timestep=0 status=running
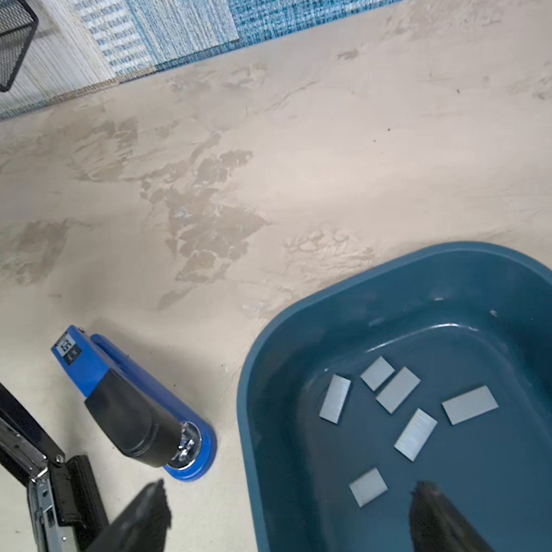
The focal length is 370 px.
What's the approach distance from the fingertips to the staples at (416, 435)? About 9.1 cm
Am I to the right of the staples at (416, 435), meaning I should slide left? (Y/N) N
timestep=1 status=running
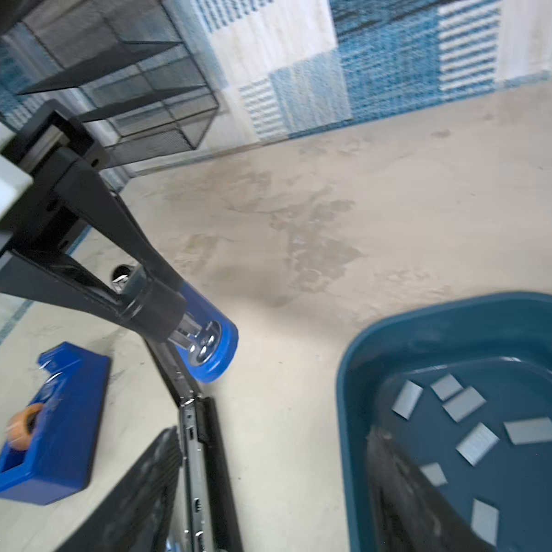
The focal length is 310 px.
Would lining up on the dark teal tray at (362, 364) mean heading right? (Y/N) Y
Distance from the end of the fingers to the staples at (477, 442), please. About 19.5 cm
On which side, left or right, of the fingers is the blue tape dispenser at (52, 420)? Left
